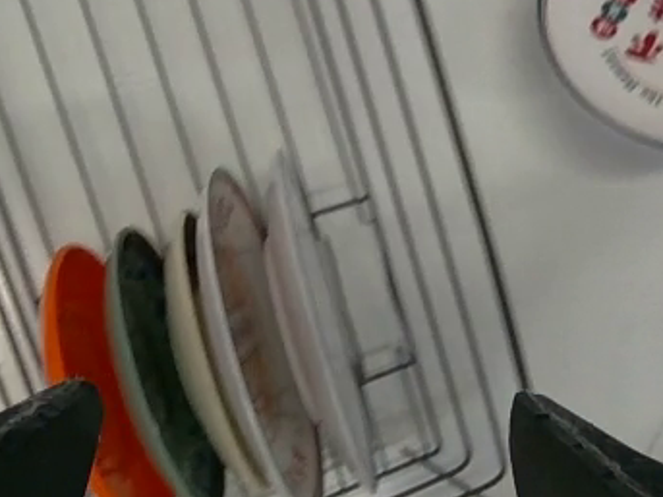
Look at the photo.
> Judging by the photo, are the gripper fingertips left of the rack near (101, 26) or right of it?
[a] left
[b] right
[b]
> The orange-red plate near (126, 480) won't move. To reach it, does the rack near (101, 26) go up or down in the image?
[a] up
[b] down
[b]
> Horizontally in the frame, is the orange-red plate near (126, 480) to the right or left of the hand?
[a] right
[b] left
[b]
